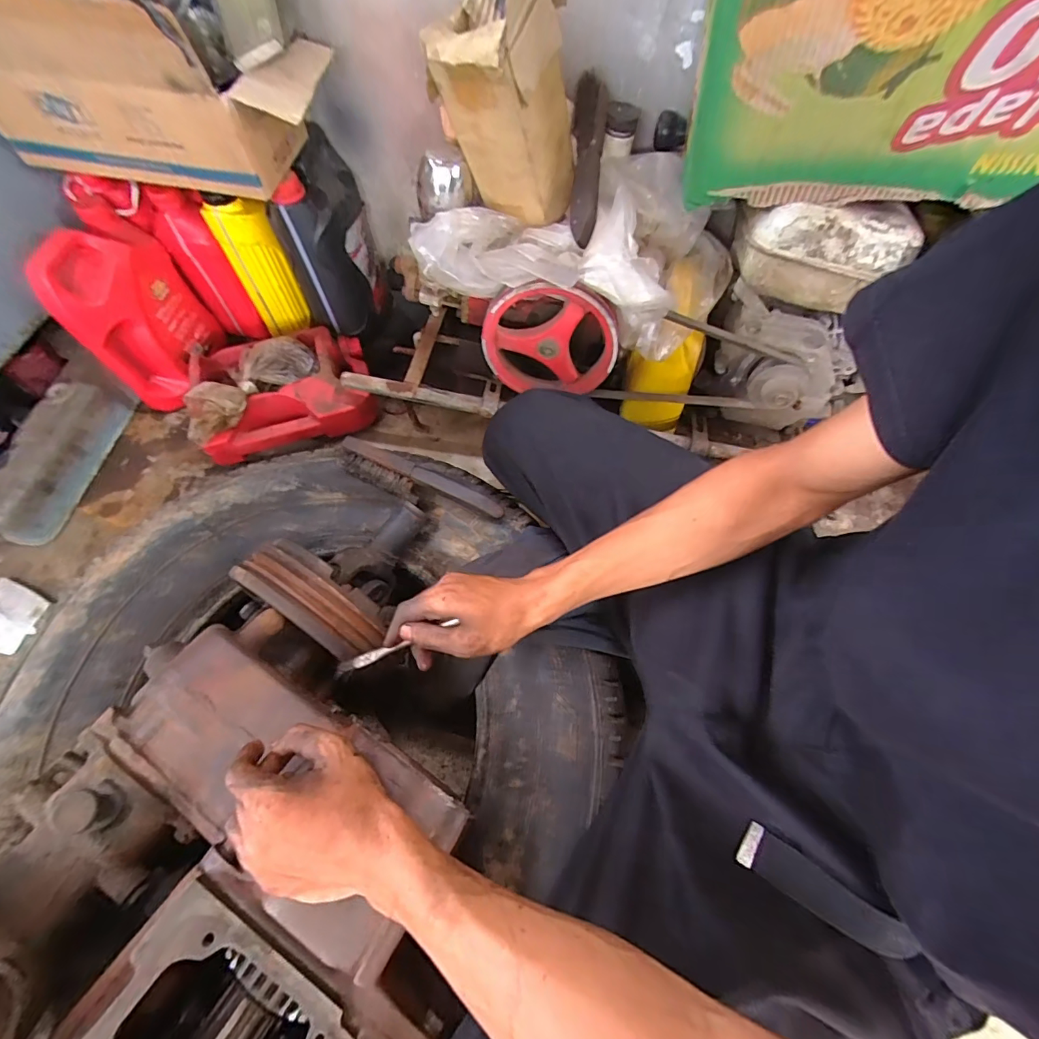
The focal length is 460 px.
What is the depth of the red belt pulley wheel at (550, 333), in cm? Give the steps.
Edges: (481, 339), (618, 340)
True size ≈ 19.1 cm
Apparent size = √((618 − 481)² + (340 − 339)²) = 137 px
Depth = focal length × true size ÷ apparent size = 460 × 19.1 ÷ 137 = 64.1 cm
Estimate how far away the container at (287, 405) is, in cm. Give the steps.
Edges: (202, 446), (378, 401)
True size ≈ 31.4 cm
Apparent size = √((378 − 202)² + (446 − 401)²) = 182 px
Depth = focal length × true size ÷ apparent size = 460 × 31.4 ÷ 182 = 79.4 cm
